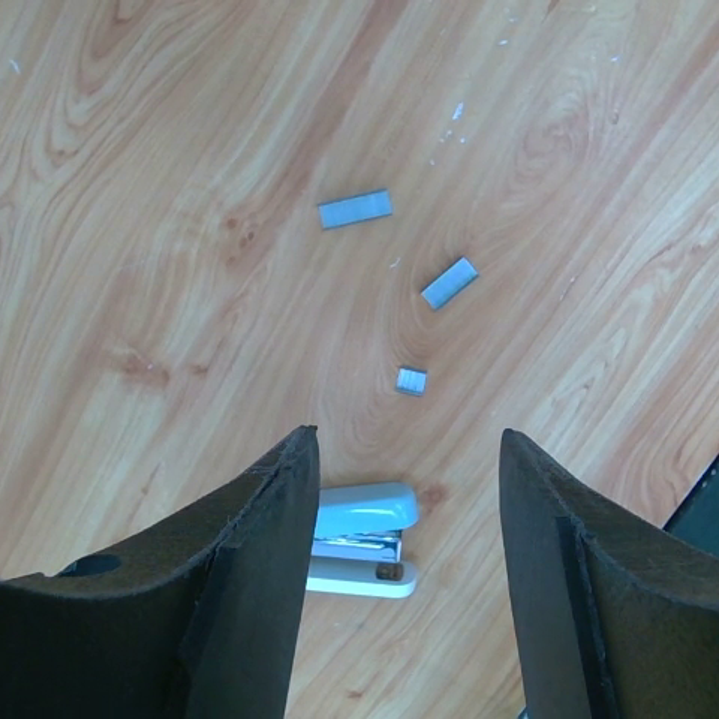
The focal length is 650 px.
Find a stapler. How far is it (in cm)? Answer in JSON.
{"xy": [360, 568], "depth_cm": 33.7}
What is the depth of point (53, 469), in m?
0.355
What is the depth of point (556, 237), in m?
0.325
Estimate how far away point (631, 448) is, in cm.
34.4
